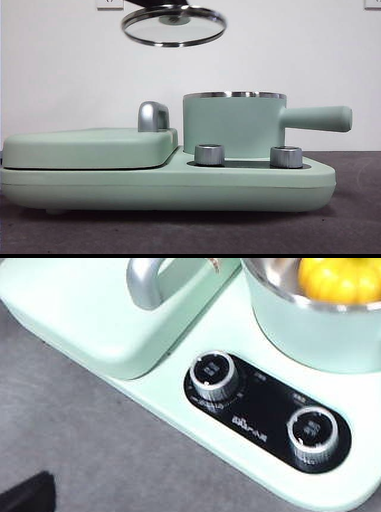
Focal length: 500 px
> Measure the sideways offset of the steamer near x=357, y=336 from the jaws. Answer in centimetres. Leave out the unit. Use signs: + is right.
7.4
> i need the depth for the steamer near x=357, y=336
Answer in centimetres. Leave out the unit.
32.0
